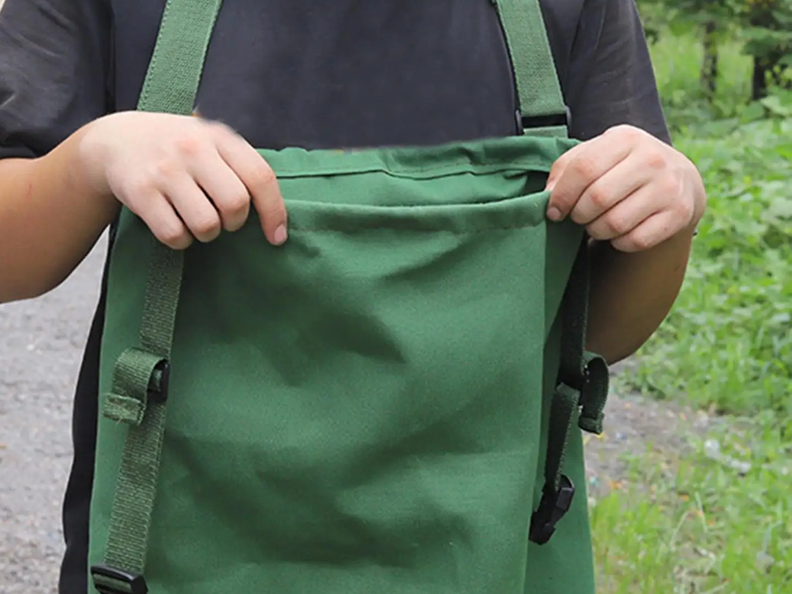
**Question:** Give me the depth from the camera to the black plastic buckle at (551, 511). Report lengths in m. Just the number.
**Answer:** 1.620

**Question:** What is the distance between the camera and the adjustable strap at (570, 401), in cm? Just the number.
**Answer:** 160.5

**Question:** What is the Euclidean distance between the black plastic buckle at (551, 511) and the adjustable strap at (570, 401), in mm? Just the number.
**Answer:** 80

